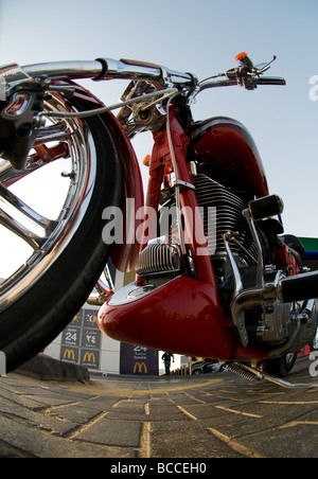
| measured depth of the red fuel tank | 1.35 m |
| the handlebar grip near (x=270, y=81) depth estimate | 1.46 m |
